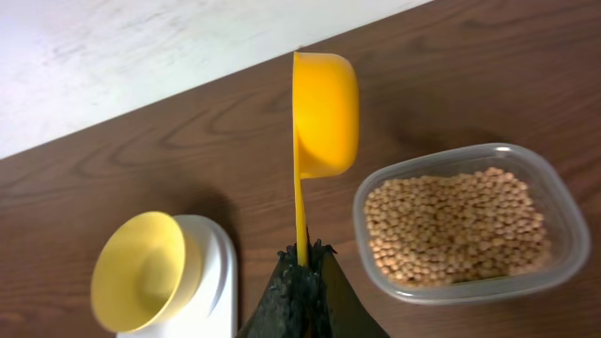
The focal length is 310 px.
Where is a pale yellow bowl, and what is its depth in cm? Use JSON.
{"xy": [146, 270], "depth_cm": 35.4}
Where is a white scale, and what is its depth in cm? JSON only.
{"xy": [208, 317], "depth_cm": 32.2}
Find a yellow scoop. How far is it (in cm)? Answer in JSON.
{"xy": [324, 81], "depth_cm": 11.6}
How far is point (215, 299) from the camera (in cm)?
32.3
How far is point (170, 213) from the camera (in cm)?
43.8
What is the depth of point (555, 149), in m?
0.31
